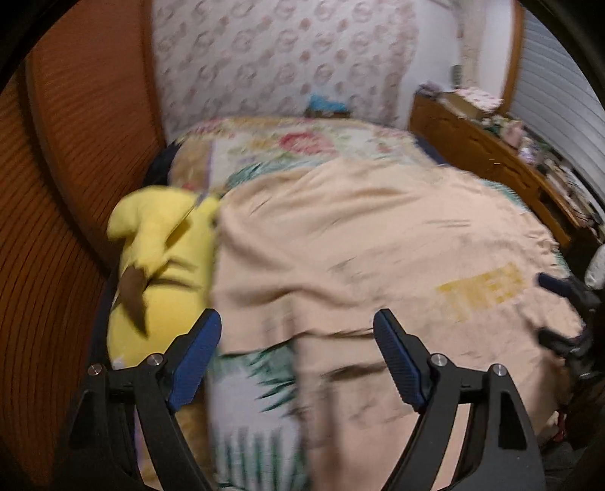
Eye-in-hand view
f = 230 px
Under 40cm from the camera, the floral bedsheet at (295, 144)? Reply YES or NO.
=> NO
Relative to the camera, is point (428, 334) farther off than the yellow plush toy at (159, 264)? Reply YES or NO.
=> NO
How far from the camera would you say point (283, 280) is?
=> 19.6cm
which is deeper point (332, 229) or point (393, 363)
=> Point (332, 229)
